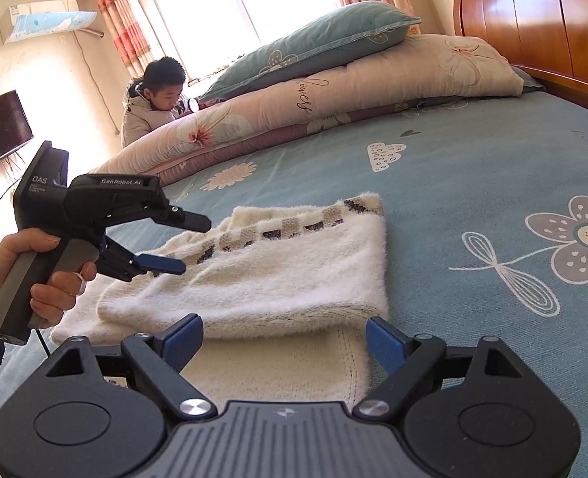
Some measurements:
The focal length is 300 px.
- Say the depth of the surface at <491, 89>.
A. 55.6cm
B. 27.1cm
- A.
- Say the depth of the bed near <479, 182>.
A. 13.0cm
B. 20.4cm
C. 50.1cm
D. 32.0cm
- D.
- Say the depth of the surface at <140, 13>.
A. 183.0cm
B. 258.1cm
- A.
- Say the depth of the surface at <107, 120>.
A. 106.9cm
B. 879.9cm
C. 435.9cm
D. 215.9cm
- D.
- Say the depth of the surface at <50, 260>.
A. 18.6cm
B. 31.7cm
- A.
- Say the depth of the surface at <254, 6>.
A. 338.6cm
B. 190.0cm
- B.
